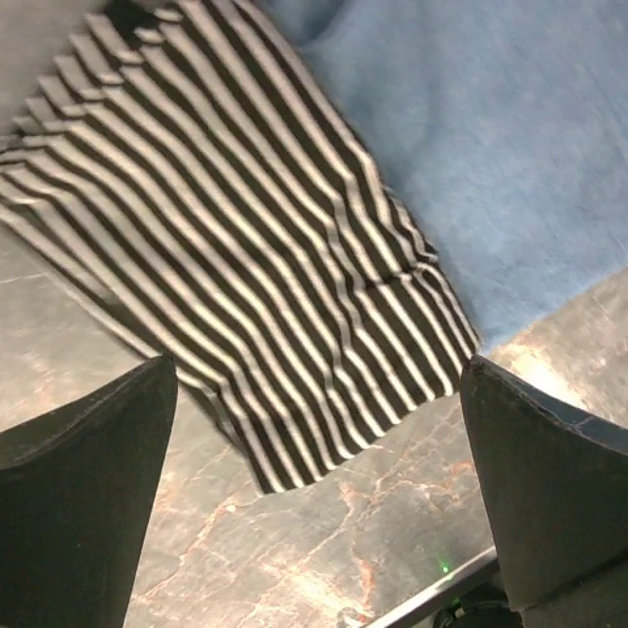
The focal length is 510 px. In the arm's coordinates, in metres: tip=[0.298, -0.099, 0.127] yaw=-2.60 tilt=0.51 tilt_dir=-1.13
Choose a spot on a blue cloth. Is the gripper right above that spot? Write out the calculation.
Blue cloth: pixel (548, 136)
Where the gripper would land: (307, 286)
Error right in the image: about 0.104 m
Error up in the image: about 0.062 m
Image right, in the arm's axes = (cos(yaw), sin(yaw)) = (cos(-2.60), sin(-2.60)) = (-0.857, -0.516)
Image up, in the arm's axes = (-sin(yaw), cos(yaw)) = (0.516, -0.857)
Move = error right * image right + error up * image up = 0.104 * (-0.857, -0.516) + 0.062 * (0.516, -0.857) = (-0.057, -0.107) m
Goal = tip + move = (0.298, -0.099) + (-0.057, -0.107) = (0.241, -0.206) m
Distance to move = sqrt((-0.057)^2 + (-0.107)^2) = 0.121 m
Lined up (within 0.02 m)? 0.121 >= 0.02, so no
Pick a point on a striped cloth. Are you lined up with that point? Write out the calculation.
Striped cloth: pixel (179, 170)
Where the gripper would land: (307, 286)
Error right in the image: about -0.048 m
Error up in the image: about 0.051 m
Image right, in the arm's axes = (cos(yaw), sin(yaw)) = (cos(-2.60), sin(-2.60)) = (-0.857, -0.516)
Image up, in the arm's axes = (-sin(yaw), cos(yaw)) = (0.516, -0.857)
Move = error right * image right + error up * image up = -0.048 * (-0.857, -0.516) + 0.051 * (0.516, -0.857) = (0.067, -0.019) m
Goal = tip + move = (0.298, -0.099) + (0.067, -0.019) = (0.365, -0.118) m
Distance to move = sqrt(0.067^2 + (-0.019)^2) = 0.070 m
Lined up (within 0.02 m)? 0.070 >= 0.02, so no
